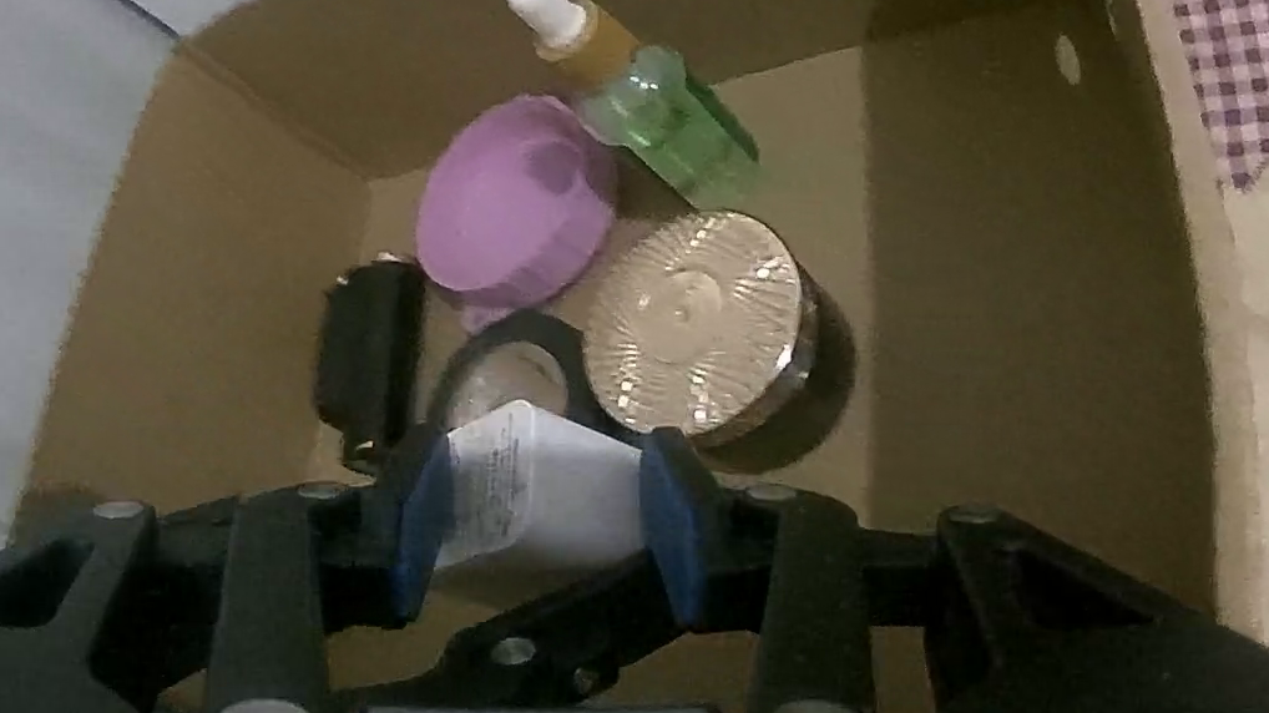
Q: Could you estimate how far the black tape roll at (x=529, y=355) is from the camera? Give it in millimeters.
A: 301 mm.
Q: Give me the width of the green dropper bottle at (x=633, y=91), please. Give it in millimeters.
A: 32 mm.
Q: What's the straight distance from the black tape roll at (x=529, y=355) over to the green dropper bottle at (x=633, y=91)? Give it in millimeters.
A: 94 mm.
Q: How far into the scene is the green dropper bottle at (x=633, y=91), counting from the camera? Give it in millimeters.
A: 261 mm.
